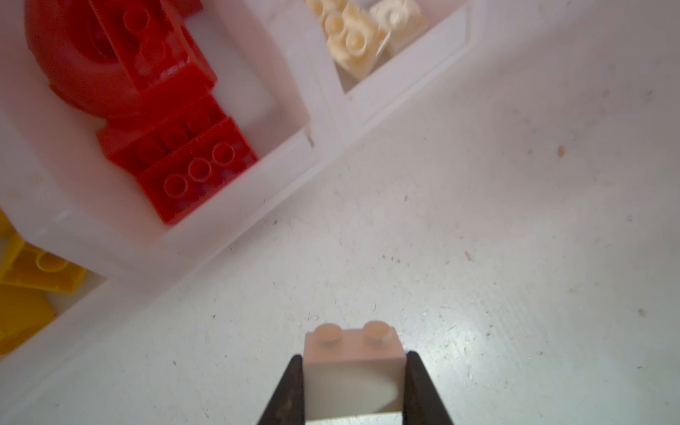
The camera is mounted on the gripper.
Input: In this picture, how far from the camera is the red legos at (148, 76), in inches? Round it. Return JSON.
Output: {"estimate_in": 6}
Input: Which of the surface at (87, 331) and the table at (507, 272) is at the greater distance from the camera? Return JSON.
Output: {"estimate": "table at (507, 272)"}
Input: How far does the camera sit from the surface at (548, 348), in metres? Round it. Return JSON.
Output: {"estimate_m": 0.21}
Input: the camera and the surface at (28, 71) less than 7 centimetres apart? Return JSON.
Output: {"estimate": false}
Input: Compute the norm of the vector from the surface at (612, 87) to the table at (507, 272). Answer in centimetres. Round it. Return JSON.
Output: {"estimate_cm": 17}
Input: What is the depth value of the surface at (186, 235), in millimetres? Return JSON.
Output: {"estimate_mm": 148}
